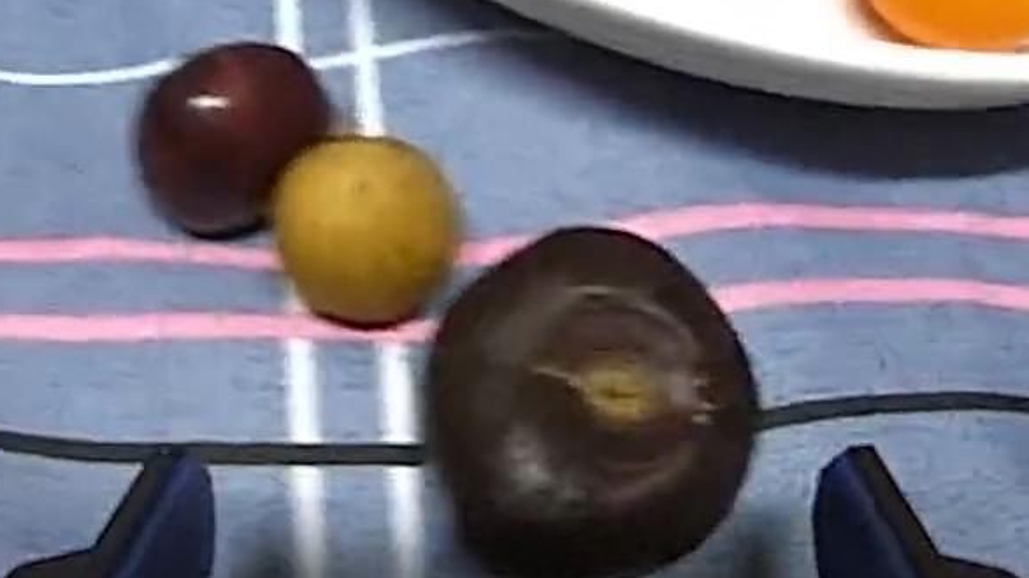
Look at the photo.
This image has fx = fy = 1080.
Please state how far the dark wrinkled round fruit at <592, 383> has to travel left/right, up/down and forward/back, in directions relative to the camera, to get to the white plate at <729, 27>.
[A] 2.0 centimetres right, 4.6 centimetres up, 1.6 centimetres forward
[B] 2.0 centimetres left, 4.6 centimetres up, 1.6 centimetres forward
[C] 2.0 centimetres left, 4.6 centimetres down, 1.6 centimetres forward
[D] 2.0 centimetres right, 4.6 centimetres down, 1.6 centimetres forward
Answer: [A]
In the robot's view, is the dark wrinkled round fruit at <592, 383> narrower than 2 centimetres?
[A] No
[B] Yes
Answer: [A]
